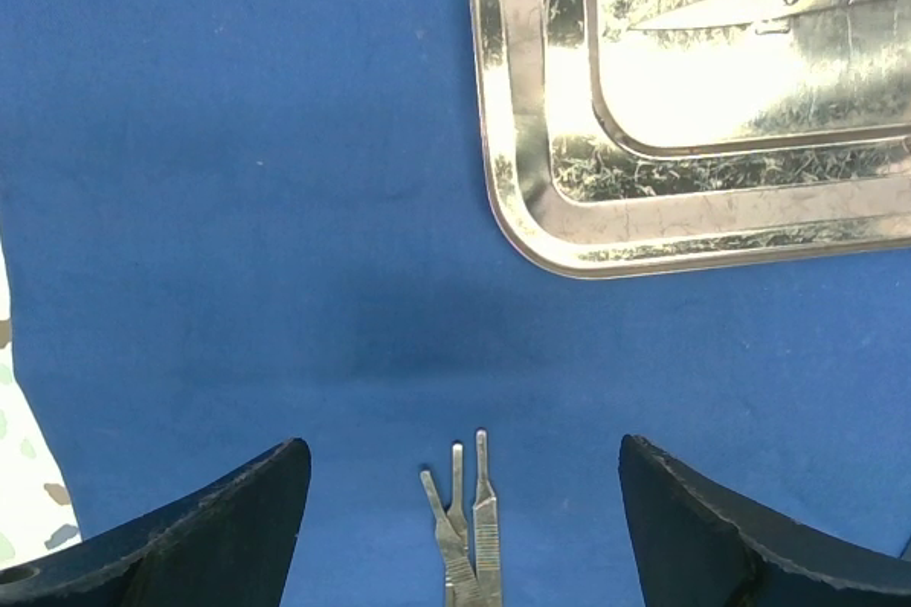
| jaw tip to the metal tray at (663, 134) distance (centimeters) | 11.7 |
